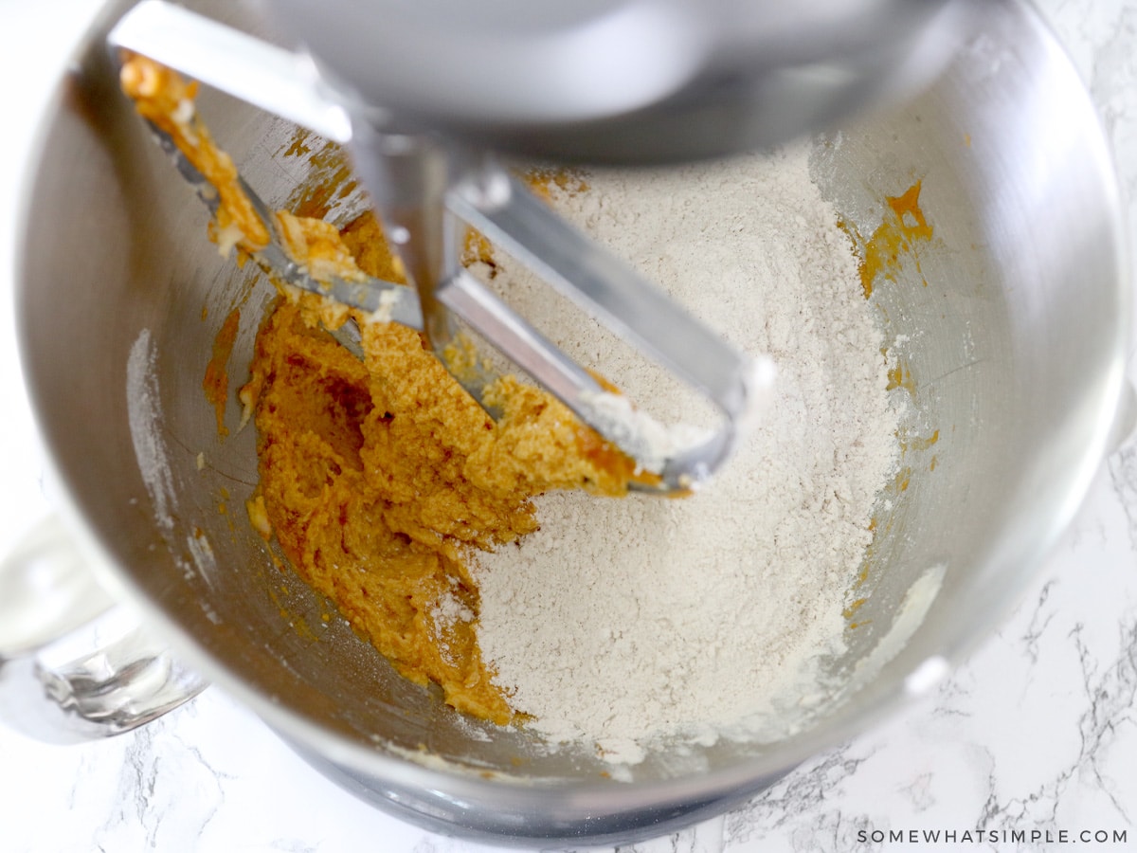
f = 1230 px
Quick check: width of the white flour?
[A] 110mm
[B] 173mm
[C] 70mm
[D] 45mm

[A]

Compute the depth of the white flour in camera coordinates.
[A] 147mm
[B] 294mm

[B]

